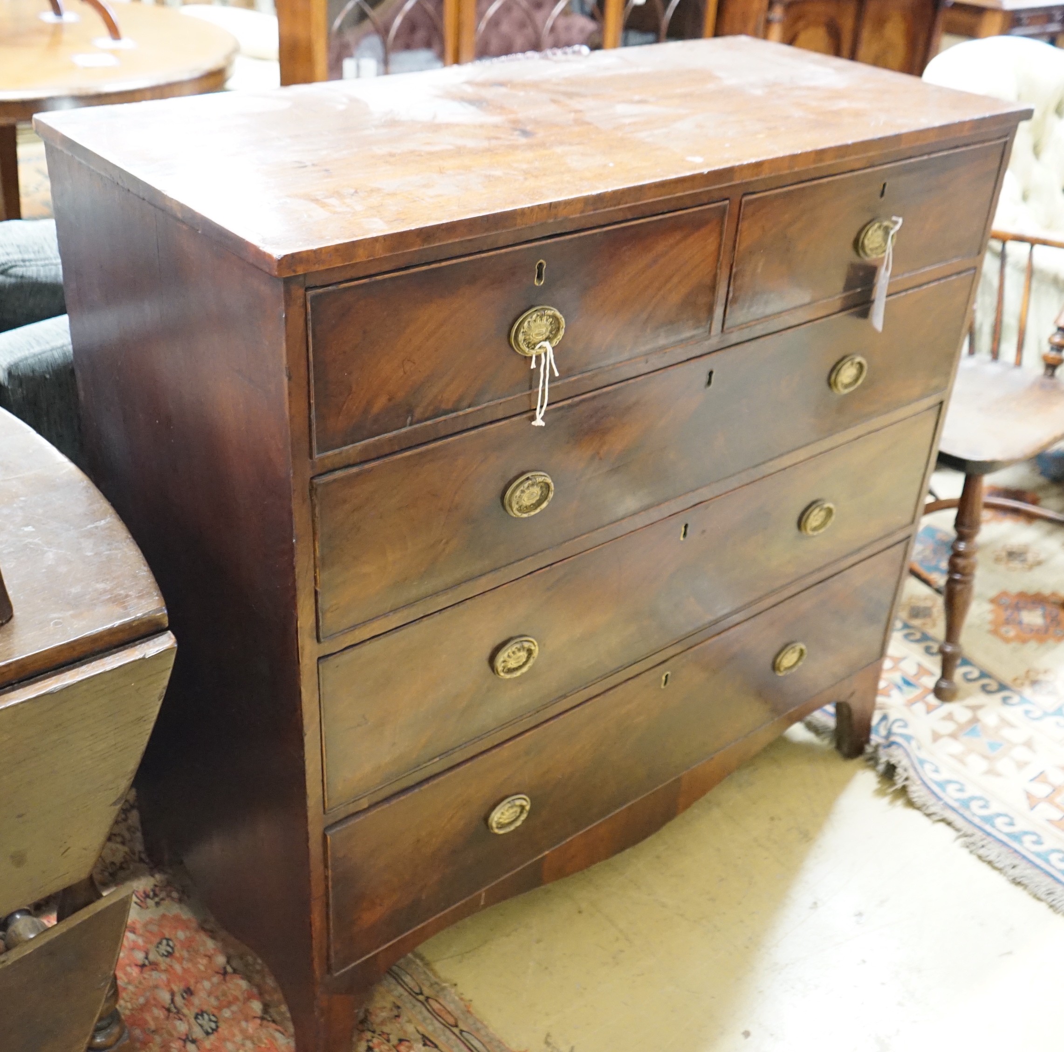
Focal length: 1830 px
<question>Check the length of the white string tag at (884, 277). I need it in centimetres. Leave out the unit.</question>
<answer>16</answer>
